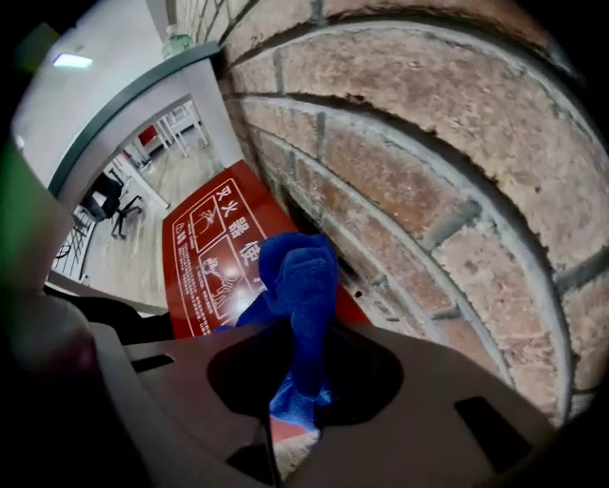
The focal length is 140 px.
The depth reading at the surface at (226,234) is 162 mm.
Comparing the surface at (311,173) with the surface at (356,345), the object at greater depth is the surface at (311,173).
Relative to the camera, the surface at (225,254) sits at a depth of 152 mm.
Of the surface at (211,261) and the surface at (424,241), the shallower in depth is the surface at (424,241).
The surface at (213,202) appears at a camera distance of 190 mm.
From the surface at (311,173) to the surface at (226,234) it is 126 mm.
